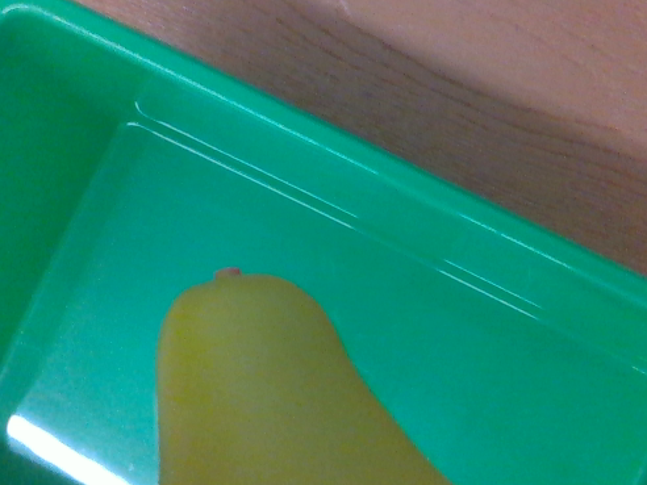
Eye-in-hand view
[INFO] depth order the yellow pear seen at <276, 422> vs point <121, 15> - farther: point <121, 15>
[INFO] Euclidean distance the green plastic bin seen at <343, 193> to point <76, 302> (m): 0.170
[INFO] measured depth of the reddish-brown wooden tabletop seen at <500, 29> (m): 0.445
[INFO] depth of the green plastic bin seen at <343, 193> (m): 0.404
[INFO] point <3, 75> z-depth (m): 0.347
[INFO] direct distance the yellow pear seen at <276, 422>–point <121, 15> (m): 0.387
